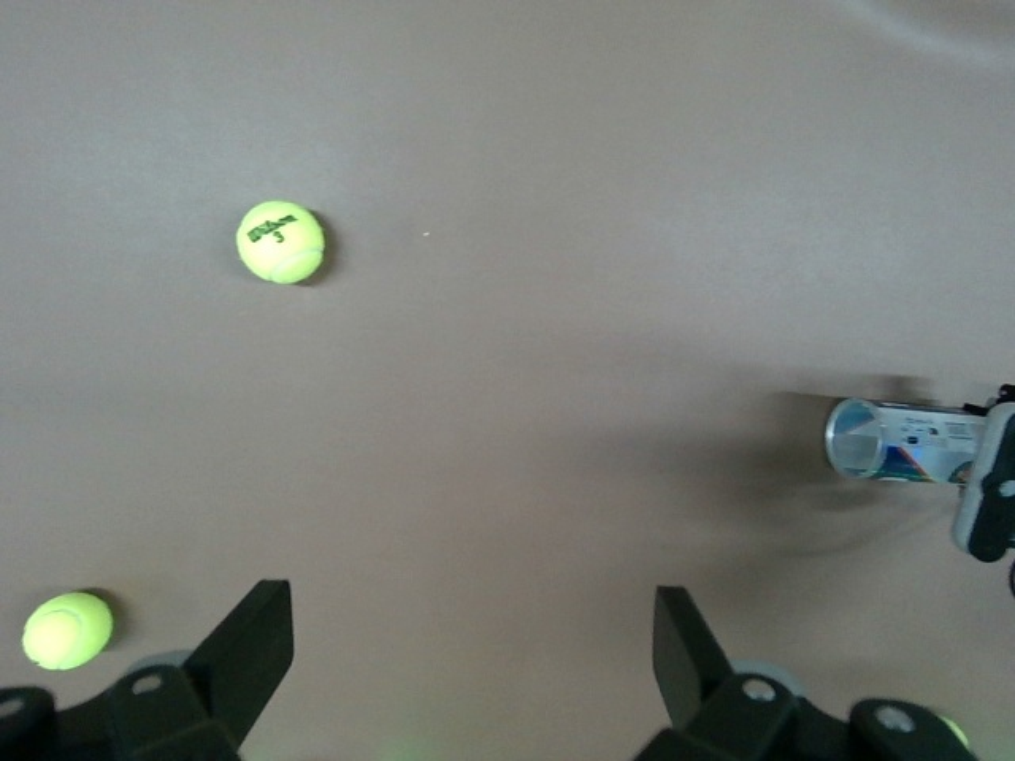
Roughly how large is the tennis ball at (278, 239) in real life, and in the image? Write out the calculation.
Actual span ~ 6.7 cm
Edge pixels: (250, 211), (311, 272)
Span in the image = sqrt((311 - 250)**2 + (272 - 211)**2) = 86 px
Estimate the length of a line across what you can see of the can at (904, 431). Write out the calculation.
Actual span ~ 7.0 cm
Edge pixels: (899, 479), (907, 405)
Span in the image = sqrt((907 - 899)**2 + (479 - 405)**2) = 74 px
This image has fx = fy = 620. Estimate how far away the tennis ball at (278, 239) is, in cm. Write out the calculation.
Depth = focal length * actual span / span in the image = 620 * 6.7 / 86 = 48.3 cm
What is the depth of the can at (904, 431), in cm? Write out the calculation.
Depth = focal length * actual span / span in the image = 620 * 7.0 / 74 = 58.6 cm
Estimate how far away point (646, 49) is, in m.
0.546
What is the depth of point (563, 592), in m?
0.644
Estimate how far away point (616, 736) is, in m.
0.686
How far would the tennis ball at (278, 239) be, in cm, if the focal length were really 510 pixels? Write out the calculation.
Depth = focal length * actual span / span in the image = 510 * 6.7 / 86 = 39.7 cm
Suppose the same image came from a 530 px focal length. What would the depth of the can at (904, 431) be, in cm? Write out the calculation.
Depth = focal length * actual span / span in the image = 530 * 7.0 / 74 = 50.1 cm
